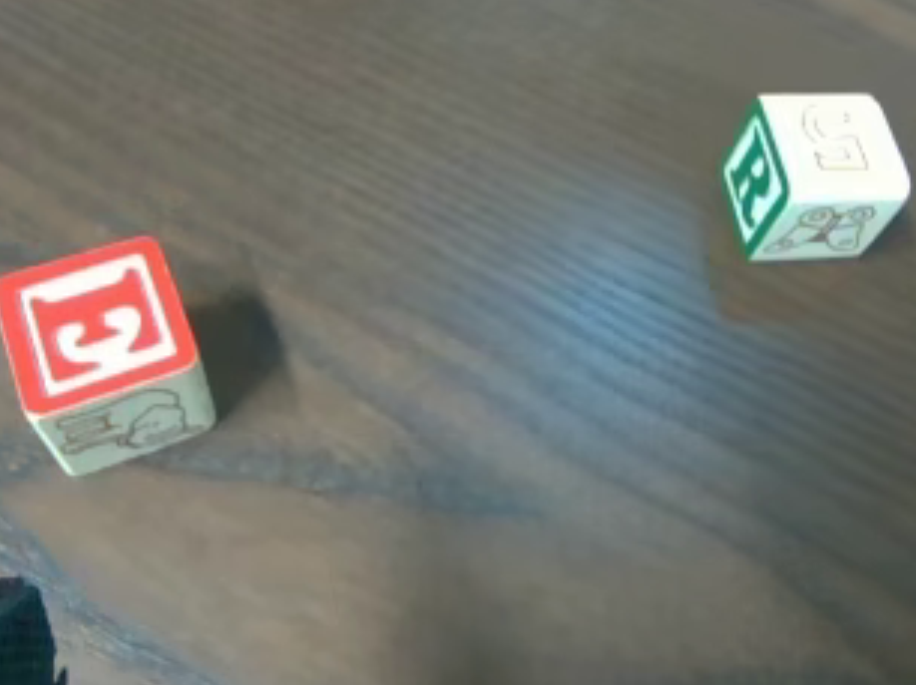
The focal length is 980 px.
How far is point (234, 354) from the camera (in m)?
0.207
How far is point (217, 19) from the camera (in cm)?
25.3
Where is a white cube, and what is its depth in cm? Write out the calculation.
Position in the image: (812, 166)
Edges: (726, 180), (905, 174)
Size in the image = sqrt((905 - 726)**2 + (180 - 174)**2) = 179 px
Physical size ~ 4.2 cm
Depth = focal length * physical size / size in the image = 980 * 4.2 / 179 = 23.0 cm
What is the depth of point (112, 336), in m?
0.173
